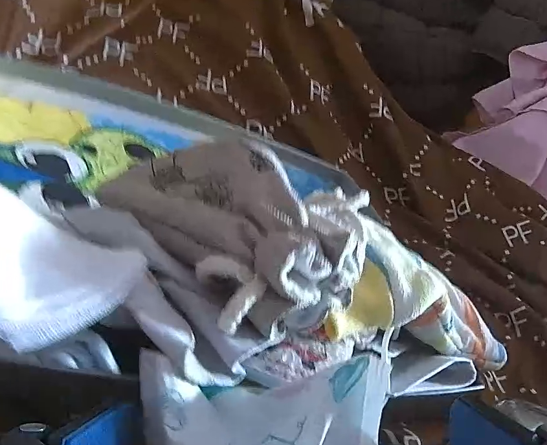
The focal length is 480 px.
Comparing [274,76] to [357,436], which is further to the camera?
[274,76]

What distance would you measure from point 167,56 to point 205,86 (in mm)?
49

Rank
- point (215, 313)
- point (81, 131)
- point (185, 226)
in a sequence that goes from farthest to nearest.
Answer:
point (81, 131)
point (185, 226)
point (215, 313)

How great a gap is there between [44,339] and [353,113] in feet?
1.551

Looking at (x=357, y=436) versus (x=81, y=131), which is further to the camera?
(x=81, y=131)

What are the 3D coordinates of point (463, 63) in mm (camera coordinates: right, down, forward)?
(291, -257, 690)

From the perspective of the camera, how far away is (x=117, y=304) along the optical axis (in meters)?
0.150

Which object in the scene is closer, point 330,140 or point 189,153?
point 189,153

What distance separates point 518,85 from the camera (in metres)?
0.608

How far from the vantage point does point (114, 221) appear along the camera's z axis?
198 mm

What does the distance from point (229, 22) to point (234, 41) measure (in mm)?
28

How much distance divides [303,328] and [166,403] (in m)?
0.060

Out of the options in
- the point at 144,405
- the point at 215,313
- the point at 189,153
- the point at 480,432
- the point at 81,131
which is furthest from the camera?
the point at 81,131

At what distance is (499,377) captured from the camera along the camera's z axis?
1.096ft

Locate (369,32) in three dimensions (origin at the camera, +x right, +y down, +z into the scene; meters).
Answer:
(0.156, -0.321, 0.759)

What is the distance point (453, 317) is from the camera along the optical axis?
0.900ft

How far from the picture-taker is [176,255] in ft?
0.618

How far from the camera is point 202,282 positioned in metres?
0.171

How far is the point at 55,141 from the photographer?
0.311 metres

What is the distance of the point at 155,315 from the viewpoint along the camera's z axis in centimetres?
15.4

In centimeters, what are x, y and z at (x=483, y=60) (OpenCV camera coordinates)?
(31.8, -25.9, 67.1)

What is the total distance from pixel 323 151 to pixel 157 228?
31.3cm

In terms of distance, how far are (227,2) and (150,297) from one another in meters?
0.444
